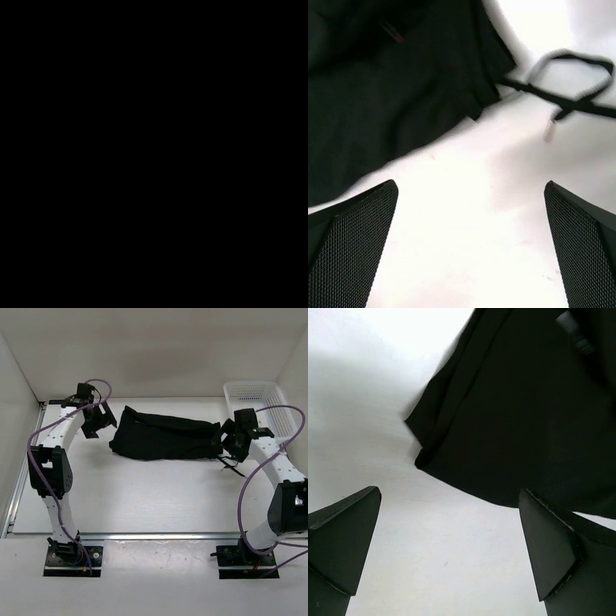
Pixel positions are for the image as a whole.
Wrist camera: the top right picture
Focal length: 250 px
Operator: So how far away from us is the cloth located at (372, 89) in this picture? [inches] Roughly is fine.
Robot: 11in.
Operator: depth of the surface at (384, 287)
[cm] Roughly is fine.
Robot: It's about 45cm away.
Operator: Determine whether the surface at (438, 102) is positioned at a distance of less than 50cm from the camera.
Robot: Yes
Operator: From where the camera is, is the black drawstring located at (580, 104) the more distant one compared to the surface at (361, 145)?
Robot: No
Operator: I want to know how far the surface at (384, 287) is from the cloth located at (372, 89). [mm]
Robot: The distance is about 353mm.
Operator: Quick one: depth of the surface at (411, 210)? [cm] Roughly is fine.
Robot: 35cm or so.
